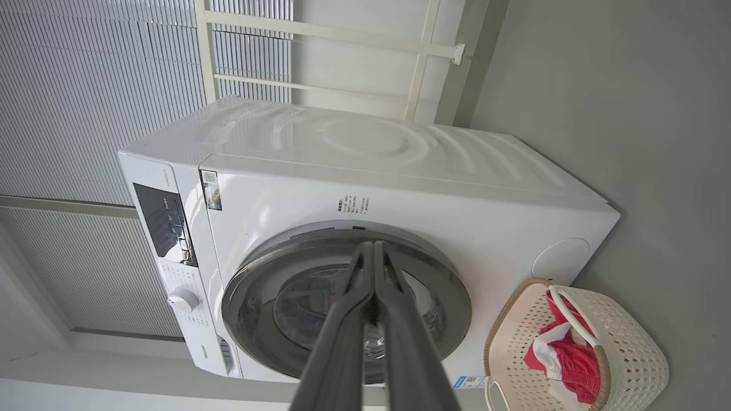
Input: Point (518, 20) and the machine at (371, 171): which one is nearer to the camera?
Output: the machine at (371, 171)
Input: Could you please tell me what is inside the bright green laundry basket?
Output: The basket is actually a cream or off-white colour, and it holds red and white fabric.
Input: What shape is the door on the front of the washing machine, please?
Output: The door on the front of the washing machine is round.
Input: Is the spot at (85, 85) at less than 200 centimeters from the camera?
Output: yes
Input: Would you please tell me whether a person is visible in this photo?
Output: No, there is no person visible in this photo.
